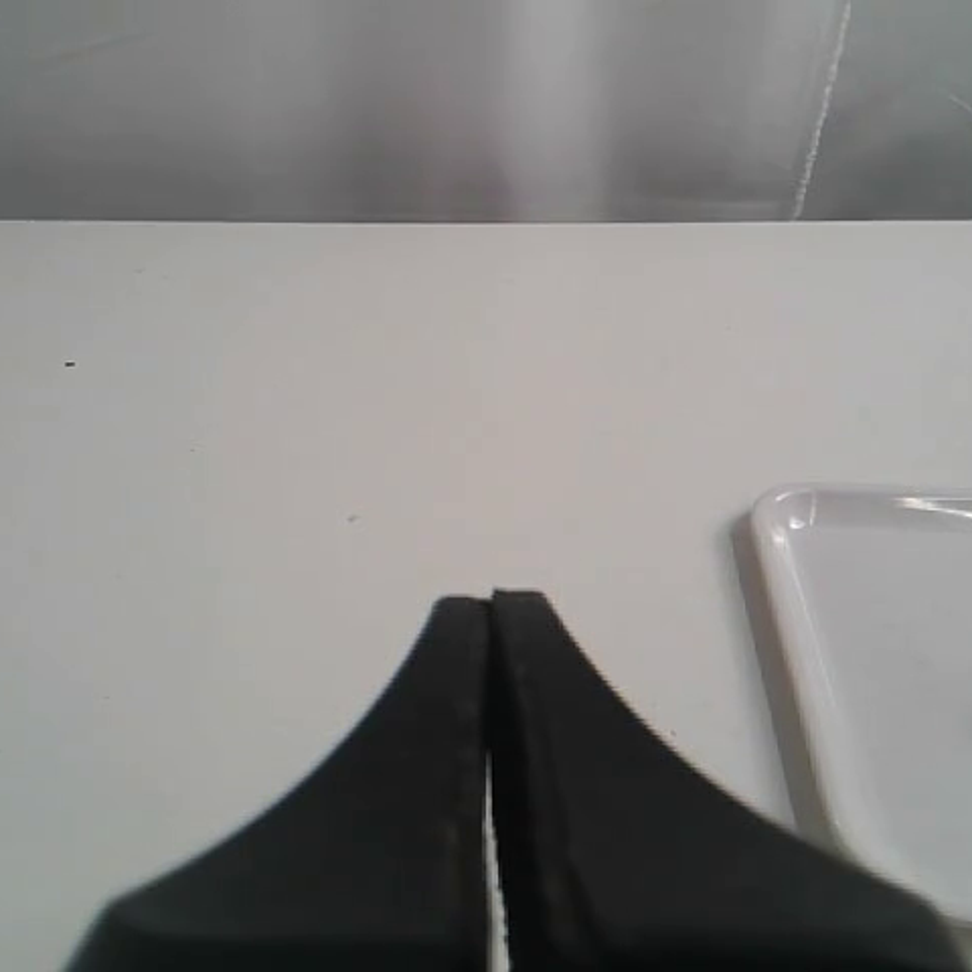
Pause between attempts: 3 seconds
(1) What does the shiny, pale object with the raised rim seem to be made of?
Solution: It seems to be made of smooth, glossy plastic.
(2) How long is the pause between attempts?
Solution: 3 seconds
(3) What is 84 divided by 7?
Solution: 12
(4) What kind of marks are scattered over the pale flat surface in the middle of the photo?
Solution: Small dark specks
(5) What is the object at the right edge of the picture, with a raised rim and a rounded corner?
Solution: A white tray
(6) my fingertips and the tray located at (887,671): how far apart in inches? No need to be exact.
Solution: 11 inches
